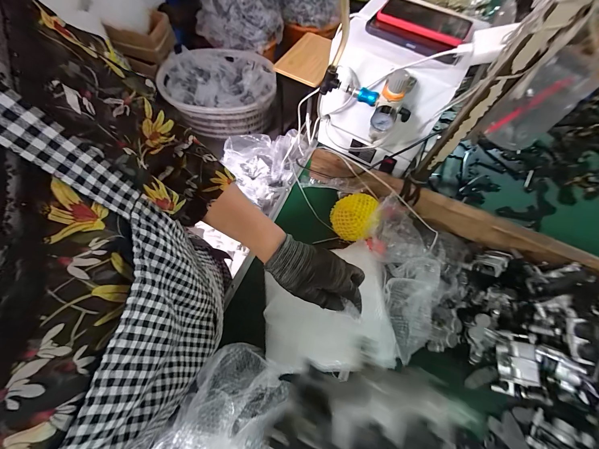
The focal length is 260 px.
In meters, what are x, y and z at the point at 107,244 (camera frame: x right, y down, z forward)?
(-0.131, 0.014, 0.181)

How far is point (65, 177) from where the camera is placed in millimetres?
165

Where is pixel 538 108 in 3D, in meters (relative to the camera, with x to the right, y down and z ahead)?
(0.322, -0.156, 0.356)

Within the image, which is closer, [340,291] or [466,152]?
[340,291]

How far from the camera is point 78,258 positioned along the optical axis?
17.1 centimetres

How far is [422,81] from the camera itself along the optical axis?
0.446 m

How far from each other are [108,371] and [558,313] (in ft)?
2.290

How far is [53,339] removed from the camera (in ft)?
0.517

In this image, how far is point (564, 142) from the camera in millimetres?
762

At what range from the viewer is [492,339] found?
0.511m

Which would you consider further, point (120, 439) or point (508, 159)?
point (508, 159)

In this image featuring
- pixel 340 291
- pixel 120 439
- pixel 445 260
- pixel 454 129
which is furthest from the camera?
pixel 445 260

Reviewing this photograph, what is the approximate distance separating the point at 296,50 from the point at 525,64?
3.830 ft

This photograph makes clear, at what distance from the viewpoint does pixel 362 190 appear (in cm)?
56.8

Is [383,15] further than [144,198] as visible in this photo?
Yes

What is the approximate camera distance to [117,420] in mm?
180

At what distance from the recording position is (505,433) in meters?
0.468

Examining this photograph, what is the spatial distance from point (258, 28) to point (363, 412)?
182.6 cm

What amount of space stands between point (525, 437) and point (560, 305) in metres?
0.241

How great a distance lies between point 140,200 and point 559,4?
0.452 m

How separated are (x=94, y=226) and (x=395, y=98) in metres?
0.453

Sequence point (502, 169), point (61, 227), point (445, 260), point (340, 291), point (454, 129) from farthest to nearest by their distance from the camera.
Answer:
point (502, 169), point (445, 260), point (454, 129), point (340, 291), point (61, 227)

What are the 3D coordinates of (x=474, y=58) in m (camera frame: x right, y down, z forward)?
(0.261, -0.247, 0.394)
